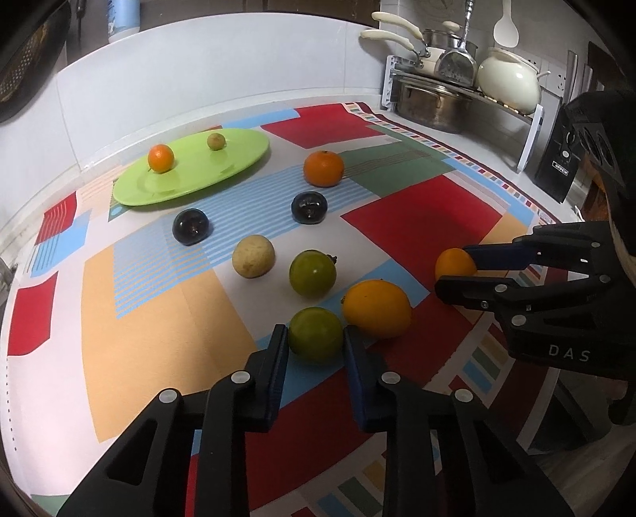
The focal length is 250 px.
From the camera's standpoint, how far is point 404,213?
0.214 meters

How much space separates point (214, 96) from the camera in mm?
332

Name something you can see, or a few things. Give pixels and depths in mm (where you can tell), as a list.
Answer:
- larger yellow-orange fruit (377, 308): 110 mm
- green plate (239, 159): 266 mm
- rack (530, 140)
- tan fruit (253, 255): 146 mm
- stem (333, 259): 150 mm
- green round fruit (315, 338): 106 mm

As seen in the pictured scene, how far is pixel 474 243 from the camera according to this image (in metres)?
0.191

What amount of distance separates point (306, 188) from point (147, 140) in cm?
31.4

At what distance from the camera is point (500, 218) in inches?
8.83

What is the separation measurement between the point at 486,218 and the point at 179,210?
12.89 inches

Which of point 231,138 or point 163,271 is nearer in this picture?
point 163,271

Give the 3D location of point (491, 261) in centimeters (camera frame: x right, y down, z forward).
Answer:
(12.1, -0.6, 13.7)

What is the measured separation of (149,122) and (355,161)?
35.4cm

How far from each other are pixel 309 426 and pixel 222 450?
67 mm

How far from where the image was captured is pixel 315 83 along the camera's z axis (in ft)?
1.391

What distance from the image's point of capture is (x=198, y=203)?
22.0 centimetres

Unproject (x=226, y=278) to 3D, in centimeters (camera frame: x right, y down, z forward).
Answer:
(-6.1, 0.6, 15.9)

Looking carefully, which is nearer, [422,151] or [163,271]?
[163,271]

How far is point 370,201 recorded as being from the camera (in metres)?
0.223

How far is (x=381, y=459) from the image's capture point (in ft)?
0.289

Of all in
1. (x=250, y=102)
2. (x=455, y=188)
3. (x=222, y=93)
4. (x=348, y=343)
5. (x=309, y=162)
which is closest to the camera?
(x=348, y=343)
